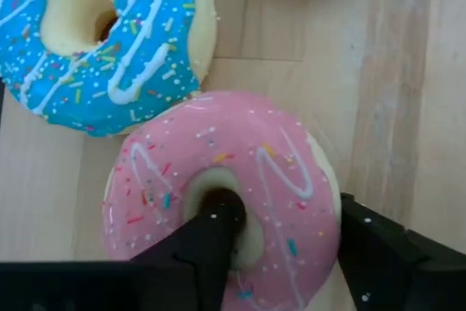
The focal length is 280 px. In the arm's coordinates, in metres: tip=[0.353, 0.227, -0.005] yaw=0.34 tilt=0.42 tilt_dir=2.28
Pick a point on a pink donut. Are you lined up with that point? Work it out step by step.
Pink donut: pixel (228, 194)
Spot straight below the gripper: (282, 204)
Error right in the picture ≈ -0.016 m
Error up in the picture ≈ 0.006 m
Picture right, in the arm's axes = (cos(yaw), sin(yaw)) = (cos(0.34), sin(0.34)) = (0.943, 0.333)
Picture up, in the arm's axes = (-sin(yaw), cos(yaw)) = (-0.333, 0.943)
Move = error right · picture right + error up · picture up = -0.016 · (0.943, 0.333) + 0.006 · (-0.333, 0.943) = (-0.017, 0.000) m
Target = tip + move = (0.353, 0.227) + (-0.017, 0.000) = (0.336, 0.227) m
Length of the move = √((-0.017)² + 0.000²) = 0.017 m
Lined up (within 0.02 m)? 0.017 < 0.02, so yes
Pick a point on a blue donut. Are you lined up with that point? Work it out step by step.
Blue donut: pixel (107, 60)
Spot straight below the gripper: (282, 204)
Error right in the picture ≈ -0.056 m
Error up in the picture ≈ 0.049 m
Picture right, in the arm's axes = (cos(yaw), sin(yaw)) = (cos(0.34), sin(0.34)) = (0.943, 0.333)
Picture up, in the arm's axes = (-sin(yaw), cos(yaw)) = (-0.333, 0.943)
Move = error right · picture right + error up · picture up = -0.056 · (0.943, 0.333) + 0.049 · (-0.333, 0.943) = (-0.069, 0.028) m
Target = tip + move = (0.353, 0.227) + (-0.069, 0.028) = (0.284, 0.255) m
Length of the move = √((-0.069)² + 0.028²) = 0.074 m
Lined up (within 0.02 m)? 0.074 ≥ 0.02, so no
